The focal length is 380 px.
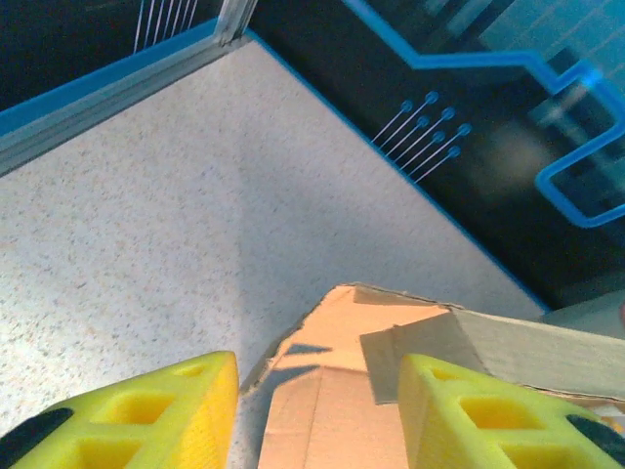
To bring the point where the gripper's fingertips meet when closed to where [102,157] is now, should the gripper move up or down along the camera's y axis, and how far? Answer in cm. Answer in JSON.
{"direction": "up", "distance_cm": 12.0}

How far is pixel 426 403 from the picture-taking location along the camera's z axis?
0.07 meters

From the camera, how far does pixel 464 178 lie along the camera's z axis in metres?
0.65

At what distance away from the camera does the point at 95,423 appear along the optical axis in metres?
0.06

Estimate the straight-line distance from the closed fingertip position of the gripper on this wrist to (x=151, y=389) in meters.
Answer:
0.04

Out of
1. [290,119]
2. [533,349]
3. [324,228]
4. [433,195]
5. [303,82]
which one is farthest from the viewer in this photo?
[433,195]

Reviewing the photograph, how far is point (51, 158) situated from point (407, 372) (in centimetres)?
44.9

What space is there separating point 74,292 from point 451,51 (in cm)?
56.1

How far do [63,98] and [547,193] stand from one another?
0.69m

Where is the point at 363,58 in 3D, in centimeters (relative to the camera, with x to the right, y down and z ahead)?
(8.2, -28.1, 60.5)

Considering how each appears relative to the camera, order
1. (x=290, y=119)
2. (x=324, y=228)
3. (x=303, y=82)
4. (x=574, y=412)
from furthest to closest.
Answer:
(x=303, y=82) > (x=290, y=119) > (x=324, y=228) > (x=574, y=412)

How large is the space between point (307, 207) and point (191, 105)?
0.21 m

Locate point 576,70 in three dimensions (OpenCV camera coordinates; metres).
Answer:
(0.342, -0.211, 0.487)

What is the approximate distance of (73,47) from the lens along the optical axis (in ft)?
1.38

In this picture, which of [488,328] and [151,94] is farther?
[151,94]

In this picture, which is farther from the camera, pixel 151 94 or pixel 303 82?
pixel 303 82

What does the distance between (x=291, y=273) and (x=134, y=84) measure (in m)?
0.32

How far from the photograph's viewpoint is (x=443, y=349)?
0.584ft

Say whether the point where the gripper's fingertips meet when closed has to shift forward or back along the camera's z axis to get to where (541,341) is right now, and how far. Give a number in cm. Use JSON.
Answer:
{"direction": "forward", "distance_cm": 9.7}

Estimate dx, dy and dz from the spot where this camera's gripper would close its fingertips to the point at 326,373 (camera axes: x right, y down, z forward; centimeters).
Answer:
(1.5, 12.2, 33.1)

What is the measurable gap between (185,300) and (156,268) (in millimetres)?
46

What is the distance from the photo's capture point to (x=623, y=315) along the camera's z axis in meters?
0.44

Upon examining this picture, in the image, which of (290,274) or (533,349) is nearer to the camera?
(533,349)

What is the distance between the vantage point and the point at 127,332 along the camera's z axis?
0.36m

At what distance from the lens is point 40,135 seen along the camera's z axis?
40.6 cm

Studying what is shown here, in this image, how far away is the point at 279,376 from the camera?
41.8 cm

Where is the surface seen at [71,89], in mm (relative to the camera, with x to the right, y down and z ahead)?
(-289, -173, 451)
